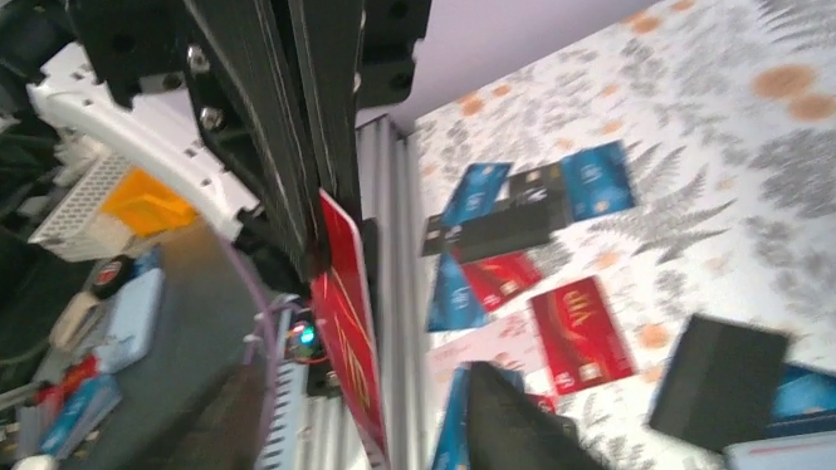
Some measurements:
Question: To put the blue card at <592, 169> dead centre, is aiming the camera a bit more to the left the correct fix?
Answer: no

Question: If you slide a sheet of paper up over the printed photo from its bottom edge, which of the red card at <586, 351> or the blue card at <592, 169> gets hidden first?
Answer: the red card

Question: A puck slides from the blue card at <592, 169> horizontally toward the left border of the image. Will it go over the image's central vertical line?
Answer: yes

Question: After mirroring the image left-to-right, which would appear higher, the red card at <586, 351> or the blue card at <592, 169>?
Answer: the blue card

